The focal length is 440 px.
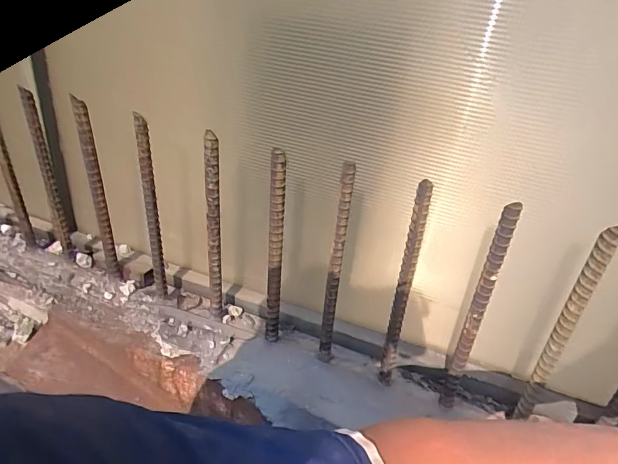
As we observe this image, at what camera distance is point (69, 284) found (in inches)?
31.32

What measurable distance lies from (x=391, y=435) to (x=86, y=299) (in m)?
0.65

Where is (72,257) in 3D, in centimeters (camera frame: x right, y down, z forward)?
(-45.4, 5.0, 84.5)

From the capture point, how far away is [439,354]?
0.72m

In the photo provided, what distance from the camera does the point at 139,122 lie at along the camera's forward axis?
0.62 meters

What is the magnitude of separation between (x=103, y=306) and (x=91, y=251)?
0.14 meters

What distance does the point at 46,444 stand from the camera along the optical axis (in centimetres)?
18.9

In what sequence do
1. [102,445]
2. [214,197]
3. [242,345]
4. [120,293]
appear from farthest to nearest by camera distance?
[120,293] > [242,345] > [214,197] > [102,445]

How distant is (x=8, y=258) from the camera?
83.0 cm

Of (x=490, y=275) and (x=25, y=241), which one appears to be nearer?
(x=490, y=275)

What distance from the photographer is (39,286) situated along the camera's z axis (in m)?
0.79

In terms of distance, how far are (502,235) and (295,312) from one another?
41.2 centimetres

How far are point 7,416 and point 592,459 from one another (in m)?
0.36

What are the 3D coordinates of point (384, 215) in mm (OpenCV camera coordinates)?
(118, -26, 684)

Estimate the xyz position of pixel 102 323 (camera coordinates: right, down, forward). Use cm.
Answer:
(-35.5, 15.7, 75.7)

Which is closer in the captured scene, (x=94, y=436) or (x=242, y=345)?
(x=94, y=436)

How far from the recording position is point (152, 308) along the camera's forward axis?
2.513ft

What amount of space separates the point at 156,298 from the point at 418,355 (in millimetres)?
466

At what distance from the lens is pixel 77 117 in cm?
66.6

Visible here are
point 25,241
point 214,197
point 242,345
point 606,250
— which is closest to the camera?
point 606,250

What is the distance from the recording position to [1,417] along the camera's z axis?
19.4 centimetres

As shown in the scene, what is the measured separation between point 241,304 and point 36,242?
0.46 meters

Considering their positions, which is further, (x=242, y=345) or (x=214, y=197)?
(x=242, y=345)
